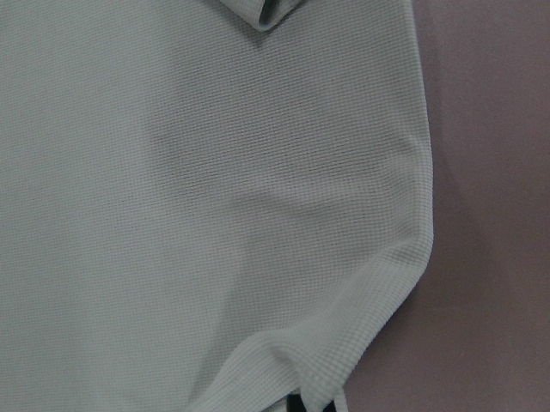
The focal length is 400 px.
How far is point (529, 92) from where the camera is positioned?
0.201 metres

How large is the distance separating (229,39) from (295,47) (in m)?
0.040

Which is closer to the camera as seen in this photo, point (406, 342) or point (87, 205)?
point (406, 342)

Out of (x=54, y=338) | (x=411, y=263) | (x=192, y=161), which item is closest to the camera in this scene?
(x=411, y=263)

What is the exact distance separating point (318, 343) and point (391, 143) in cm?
10.9

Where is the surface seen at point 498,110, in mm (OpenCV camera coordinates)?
(115, -49, 205)

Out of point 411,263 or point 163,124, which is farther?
point 163,124

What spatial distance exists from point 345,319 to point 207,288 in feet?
0.288

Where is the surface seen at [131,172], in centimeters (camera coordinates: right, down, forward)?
(-9.0, -2.0, 24.8)

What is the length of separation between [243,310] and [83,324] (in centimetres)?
10.9

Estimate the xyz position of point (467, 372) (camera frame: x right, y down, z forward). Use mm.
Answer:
(100, 88, 207)

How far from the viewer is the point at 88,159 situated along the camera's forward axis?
256 millimetres

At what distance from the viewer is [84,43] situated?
25.7 centimetres

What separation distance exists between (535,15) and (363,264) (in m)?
0.155

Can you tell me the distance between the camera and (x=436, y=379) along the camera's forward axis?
0.211m

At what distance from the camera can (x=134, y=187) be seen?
9.76 inches

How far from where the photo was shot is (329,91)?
222mm

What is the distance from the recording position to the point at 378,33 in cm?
21.6

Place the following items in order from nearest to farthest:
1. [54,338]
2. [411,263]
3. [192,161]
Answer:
[411,263], [192,161], [54,338]

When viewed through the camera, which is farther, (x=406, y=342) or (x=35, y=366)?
(x=35, y=366)

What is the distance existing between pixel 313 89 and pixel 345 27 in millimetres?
38

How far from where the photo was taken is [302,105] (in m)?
0.225

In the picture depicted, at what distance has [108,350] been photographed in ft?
0.822
